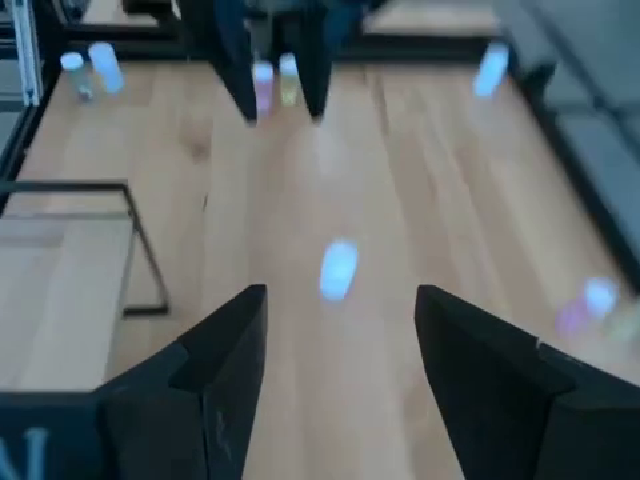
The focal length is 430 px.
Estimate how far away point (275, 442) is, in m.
0.371
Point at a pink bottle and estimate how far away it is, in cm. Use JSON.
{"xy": [264, 72], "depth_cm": 57.9}
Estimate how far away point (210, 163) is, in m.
0.561
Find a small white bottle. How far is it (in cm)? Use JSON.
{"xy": [102, 52], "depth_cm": 58.8}
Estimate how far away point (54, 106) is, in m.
0.608
